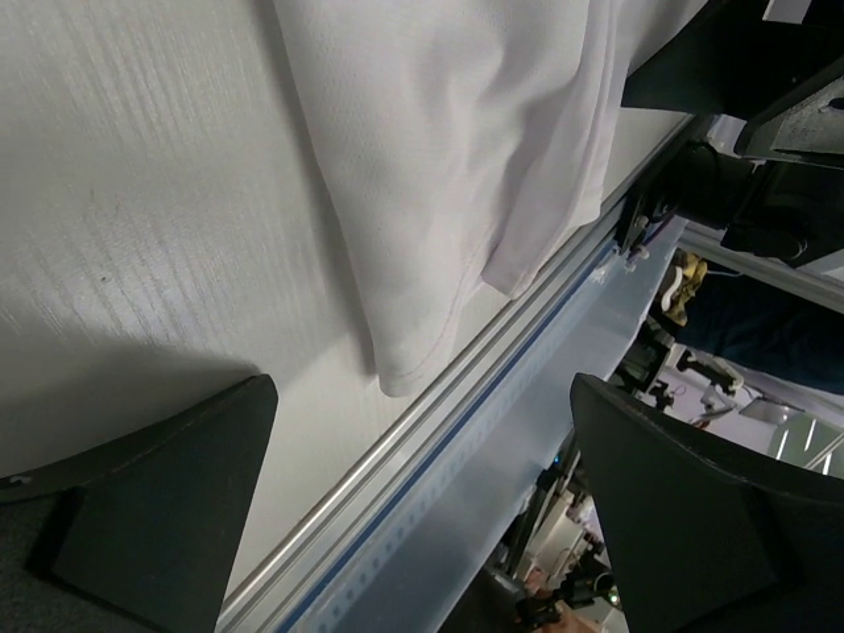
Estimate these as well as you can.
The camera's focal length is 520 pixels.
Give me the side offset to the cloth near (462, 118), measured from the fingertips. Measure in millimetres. right 13 mm
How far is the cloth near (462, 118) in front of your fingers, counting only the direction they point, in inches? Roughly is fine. 3 in
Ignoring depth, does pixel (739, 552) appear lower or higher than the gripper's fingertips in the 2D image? lower
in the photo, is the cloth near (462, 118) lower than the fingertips no
